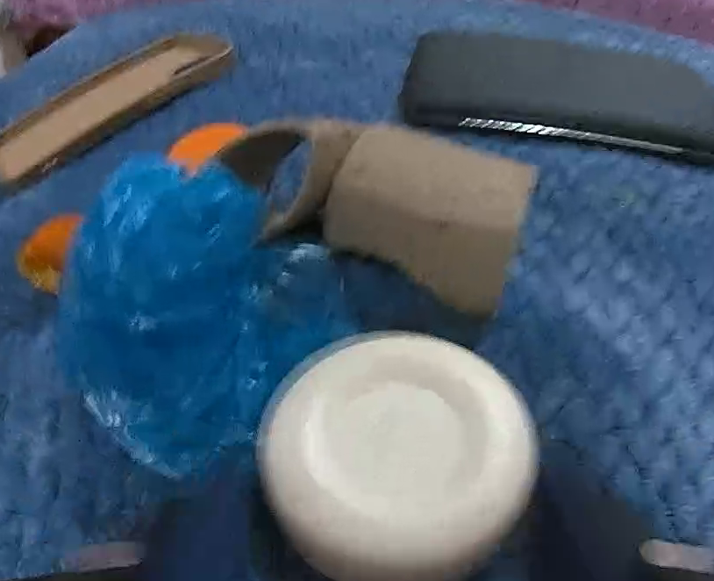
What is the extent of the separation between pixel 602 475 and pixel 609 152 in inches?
5.66

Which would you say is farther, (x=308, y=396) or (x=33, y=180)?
(x=33, y=180)

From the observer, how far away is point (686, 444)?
114 millimetres

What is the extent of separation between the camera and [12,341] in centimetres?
15.8

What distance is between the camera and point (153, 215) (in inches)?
3.98

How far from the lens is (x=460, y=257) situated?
5.59 inches

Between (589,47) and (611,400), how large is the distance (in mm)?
199

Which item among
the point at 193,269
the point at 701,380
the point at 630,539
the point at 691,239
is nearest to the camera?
the point at 630,539

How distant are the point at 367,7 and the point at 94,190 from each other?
20.8 centimetres

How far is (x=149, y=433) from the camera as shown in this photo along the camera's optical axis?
12.0 centimetres

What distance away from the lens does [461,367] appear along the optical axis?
0.380 ft

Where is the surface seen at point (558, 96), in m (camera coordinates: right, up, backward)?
(0.086, 0.085, -0.213)

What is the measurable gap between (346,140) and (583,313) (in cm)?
8.5

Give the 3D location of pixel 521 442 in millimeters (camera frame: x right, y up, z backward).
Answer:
(33, -31, -104)

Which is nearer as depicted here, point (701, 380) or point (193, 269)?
point (193, 269)

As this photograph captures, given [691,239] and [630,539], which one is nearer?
[630,539]

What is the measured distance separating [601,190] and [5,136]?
309mm

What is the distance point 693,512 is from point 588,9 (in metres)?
0.82

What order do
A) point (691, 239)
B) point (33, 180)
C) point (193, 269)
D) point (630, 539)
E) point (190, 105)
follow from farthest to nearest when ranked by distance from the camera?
point (190, 105)
point (33, 180)
point (691, 239)
point (193, 269)
point (630, 539)

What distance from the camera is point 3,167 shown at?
0.770ft

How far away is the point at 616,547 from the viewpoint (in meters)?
0.08

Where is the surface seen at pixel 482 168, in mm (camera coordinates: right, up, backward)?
(35, 35, -148)

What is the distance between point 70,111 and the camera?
0.27m
